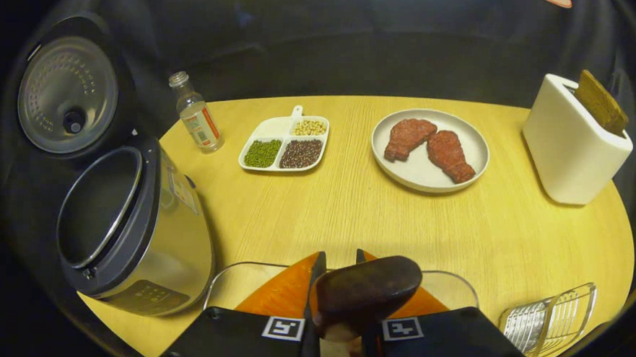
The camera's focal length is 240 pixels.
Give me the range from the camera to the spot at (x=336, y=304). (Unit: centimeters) It's 6.8 cm away.
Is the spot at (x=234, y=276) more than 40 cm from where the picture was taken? No
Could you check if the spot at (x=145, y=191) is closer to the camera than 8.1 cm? No
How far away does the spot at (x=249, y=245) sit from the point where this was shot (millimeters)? Its depth is about 304 mm.
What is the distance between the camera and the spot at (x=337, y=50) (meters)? Roughly 0.464 m from the viewpoint.
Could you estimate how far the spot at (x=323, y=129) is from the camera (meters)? That's 0.423 m.
